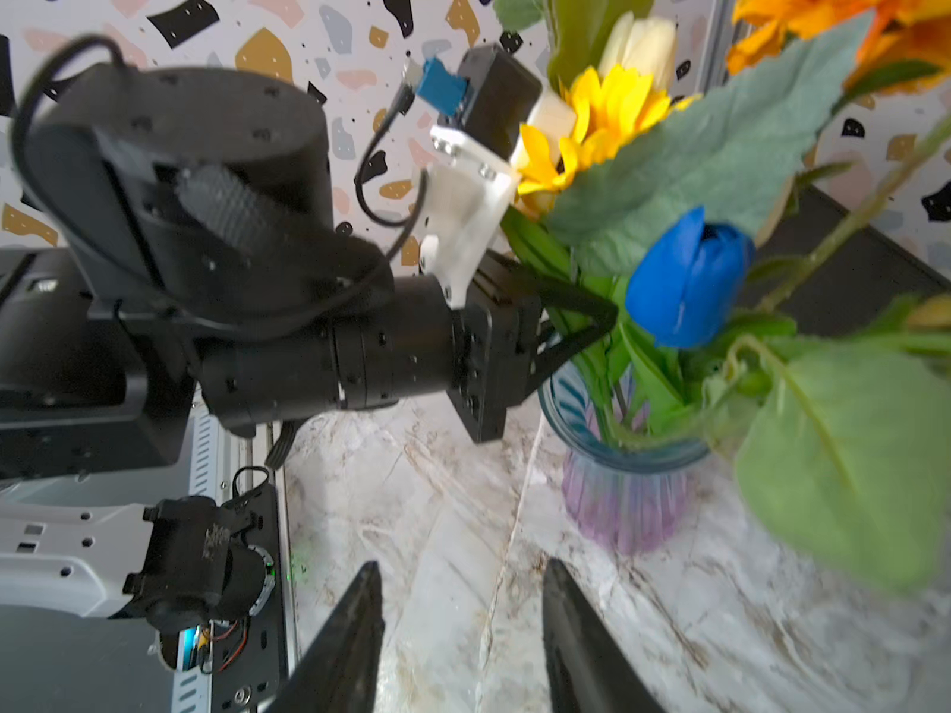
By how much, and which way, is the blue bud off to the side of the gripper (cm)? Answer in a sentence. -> The horizontal offset in the image from the tool tip to the blue bud is 7.1 centimeters right.
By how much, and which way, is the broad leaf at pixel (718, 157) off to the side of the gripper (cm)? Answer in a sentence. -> The horizontal offset in the image from the tool tip to the broad leaf at pixel (718, 157) is 8.7 centimeters right.
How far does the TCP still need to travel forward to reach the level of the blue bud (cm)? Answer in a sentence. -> Ignoring sideways offset, the blue bud is ahead of the fingertips along the approach axis by 6.3 centimeters.
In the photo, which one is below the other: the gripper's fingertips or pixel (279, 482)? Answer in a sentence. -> In the photo, the gripper's fingertips are below pixel (279, 482).
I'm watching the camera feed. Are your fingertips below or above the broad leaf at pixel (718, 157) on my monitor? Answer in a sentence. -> The fingertips appear below the broad leaf at pixel (718, 157) in the picture.
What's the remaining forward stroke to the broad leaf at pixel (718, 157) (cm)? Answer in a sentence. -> Only counting the approach direction, the broad leaf at pixel (718, 157) is forward of the fingertip plane by 9.0 centimeters.
